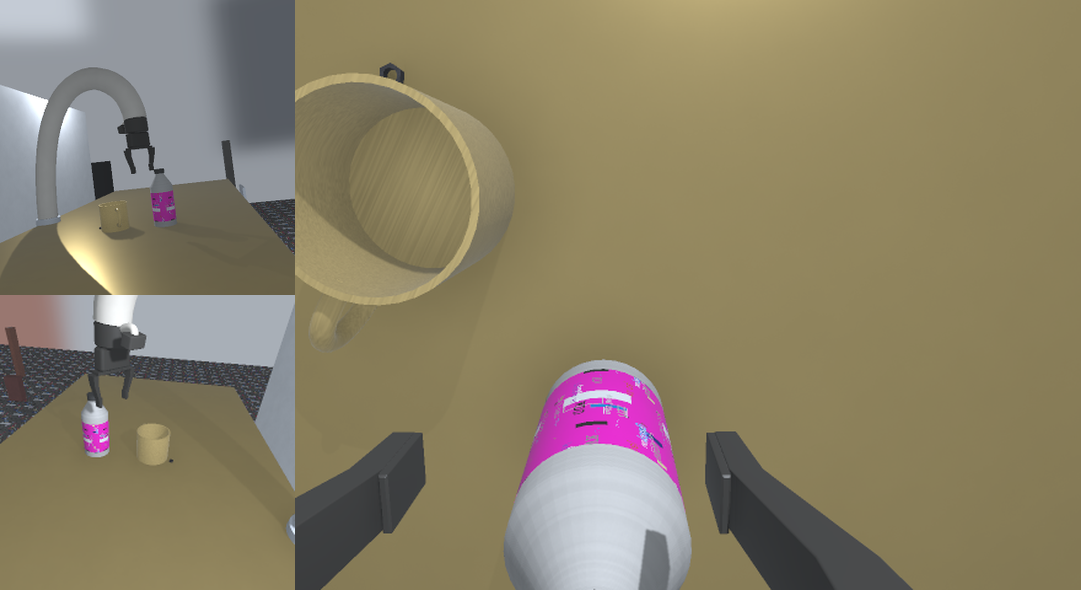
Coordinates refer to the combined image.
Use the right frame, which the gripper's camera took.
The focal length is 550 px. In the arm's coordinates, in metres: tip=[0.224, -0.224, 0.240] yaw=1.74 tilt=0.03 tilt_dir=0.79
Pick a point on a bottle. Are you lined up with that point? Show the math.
Bottle: at (600, 489)
Going straight down, the gripper lands at: (590, 311)
Offset right in the image ≈ 0.008 m
Offset up in the image ≈ -0.032 m
Image right, in the arm's axes = (cos(yaw), sin(yaw)) = (cos(1.74), sin(1.74)) = (-0.168, 0.986)
Image up, in the arm's axes = (-sin(yaw), cos(yaw)) = (-0.986, -0.168)
Move = offset right × image right + offset up × image up = 0.008 × (-0.168, 0.986) + (-0.032) × (-0.986, -0.168) = (0.030, 0.013) m
New position = tip + move = (0.224, -0.224) + (0.030, 0.013) = (0.254, -0.211) m
Length of the move = √(0.030² + 0.013²) = 0.033 m
Lined up (within 0.02 m)? 0.033 ≥ 0.02, so no
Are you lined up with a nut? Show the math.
Nut: at (389, 69)
Going straight down, the gripper lands at: (590, 311)
Offset right in the image ≈ -0.094 m
Offset up in the image ≈ 0.120 m
Image right, in the arm's axes = (cos(yaw), sin(yaw)) = (cos(1.74), sin(1.74)) = (-0.168, 0.986)
Image up, in the arm's axes = (-sin(yaw), cos(yaw)) = (-0.986, -0.168)
Move = offset right × image right + offset up × image up = -0.094 × (-0.168, 0.986) + 0.120 × (-0.986, -0.168) = (-0.103, -0.113) m
New position = tip + move = (0.224, -0.224) + (-0.103, -0.113) = (0.121, -0.337) m
Length of the move = √((-0.103)² + (-0.113)²) = 0.153 m
Lined up (within 0.02 m)? 0.153 ≥ 0.02, so no
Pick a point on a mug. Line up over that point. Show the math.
Mug: at (375, 194)
Going straight down, the gripper lands at: (590, 311)
Offset right in the image ≈ -0.106 m
Offset up in the image ≈ 0.061 m
Image right, in the arm's axes = (cos(yaw), sin(yaw)) = (cos(1.74), sin(1.74)) = (-0.168, 0.986)
Image up, in the arm's axes = (-sin(yaw), cos(yaw)) = (-0.986, -0.168)
Move = offset right × image right + offset up × image up = -0.106 × (-0.168, 0.986) + 0.061 × (-0.986, -0.168) = (-0.042, -0.115) m
New position = tip + move = (0.224, -0.224) + (-0.042, -0.115) = (0.182, -0.339) m
Length of the move = √((-0.042)² + (-0.115)²) = 0.122 m
Lined up to begin with (within 0.02 m)? 0.122 ≥ 0.02, so no
